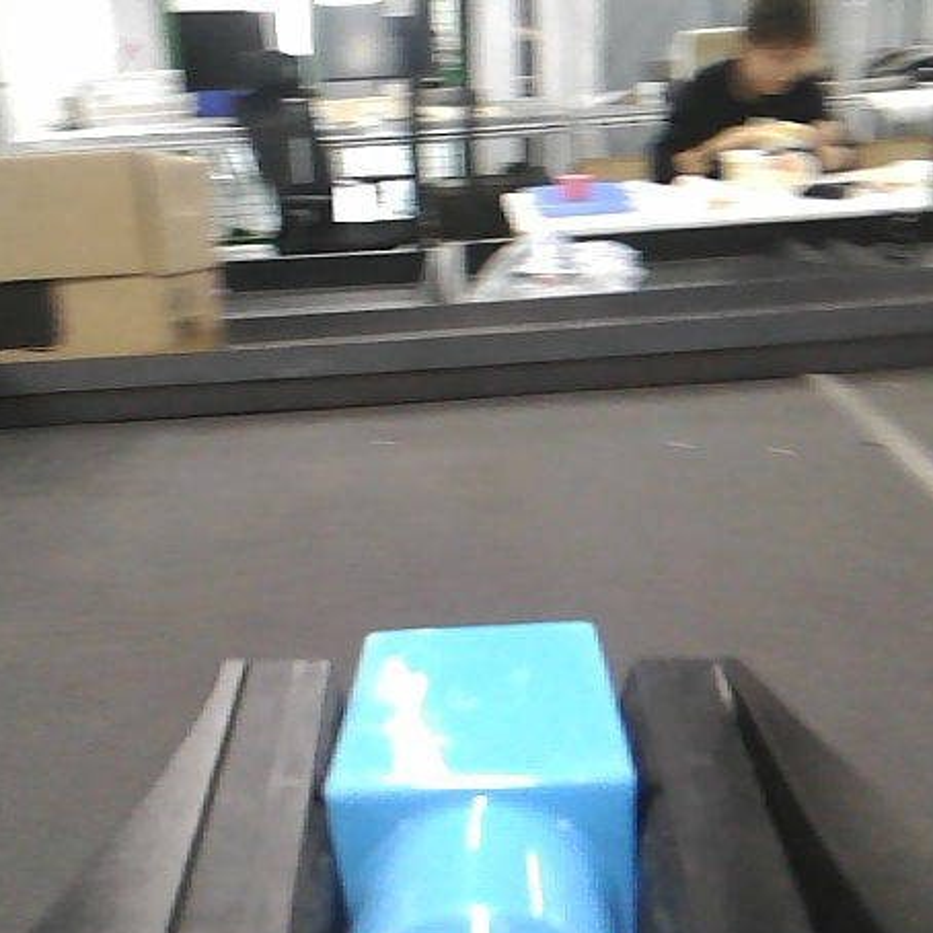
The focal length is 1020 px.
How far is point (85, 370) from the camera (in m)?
1.094
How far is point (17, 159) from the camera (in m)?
1.022
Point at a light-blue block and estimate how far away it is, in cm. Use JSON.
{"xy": [483, 779], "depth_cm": 9.0}
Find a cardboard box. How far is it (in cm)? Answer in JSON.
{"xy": [95, 214], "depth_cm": 106.0}
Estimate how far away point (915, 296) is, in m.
1.220
